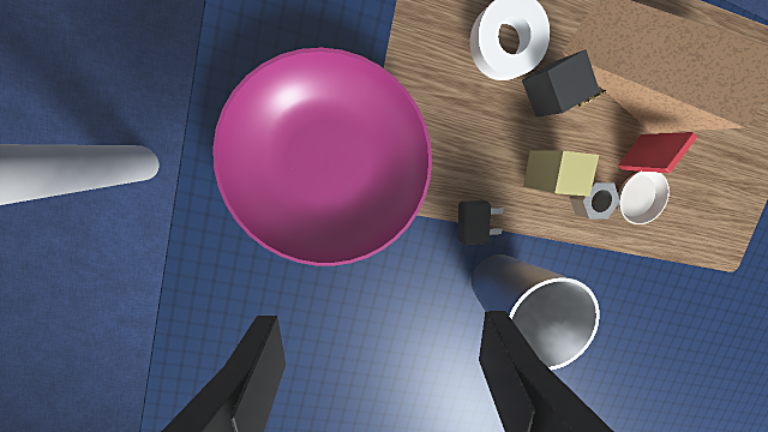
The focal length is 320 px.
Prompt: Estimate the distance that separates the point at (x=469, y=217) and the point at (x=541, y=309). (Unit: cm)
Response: 12 cm

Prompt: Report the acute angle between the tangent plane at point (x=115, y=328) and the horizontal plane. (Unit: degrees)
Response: 0°

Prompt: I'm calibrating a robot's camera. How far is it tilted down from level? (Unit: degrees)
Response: 75°

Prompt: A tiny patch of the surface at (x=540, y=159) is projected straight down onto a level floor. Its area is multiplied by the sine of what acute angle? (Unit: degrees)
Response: 0°

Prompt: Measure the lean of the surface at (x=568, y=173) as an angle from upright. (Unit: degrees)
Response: 90°

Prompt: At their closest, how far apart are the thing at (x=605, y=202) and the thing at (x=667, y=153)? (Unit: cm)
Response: 3 cm

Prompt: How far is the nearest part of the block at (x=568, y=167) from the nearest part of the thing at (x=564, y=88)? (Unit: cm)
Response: 3 cm

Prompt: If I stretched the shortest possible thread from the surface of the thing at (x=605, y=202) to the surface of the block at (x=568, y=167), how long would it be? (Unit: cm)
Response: 2 cm

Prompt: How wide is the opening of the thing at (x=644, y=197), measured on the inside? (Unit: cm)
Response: 6 cm

